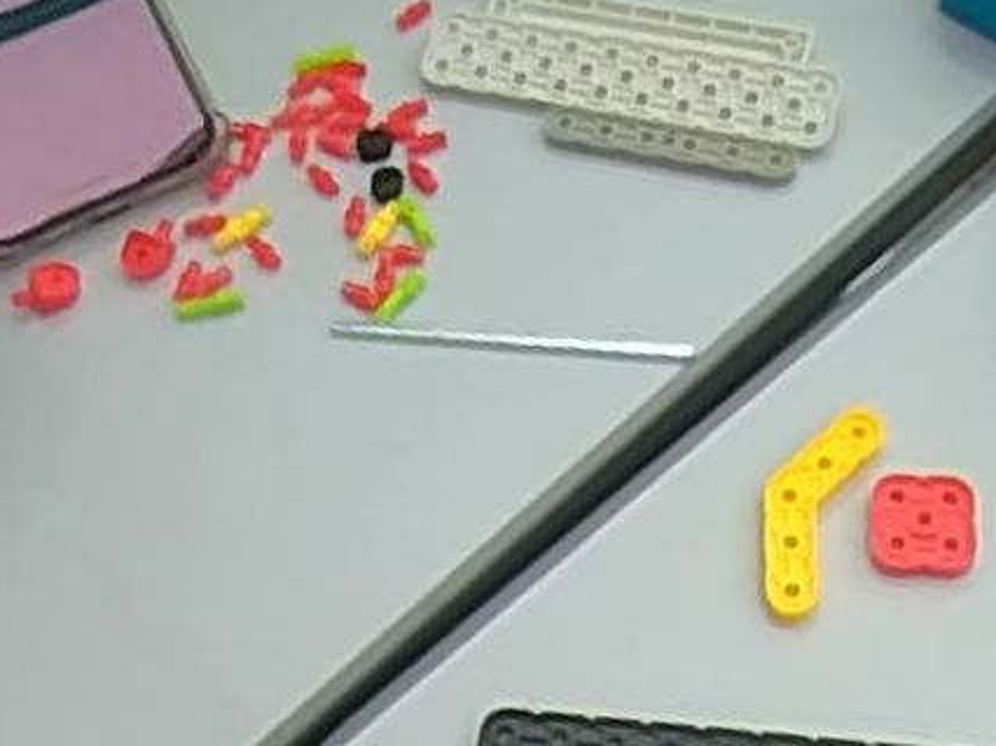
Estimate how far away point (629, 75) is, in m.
0.492
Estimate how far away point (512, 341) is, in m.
0.451
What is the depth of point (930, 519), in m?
0.405
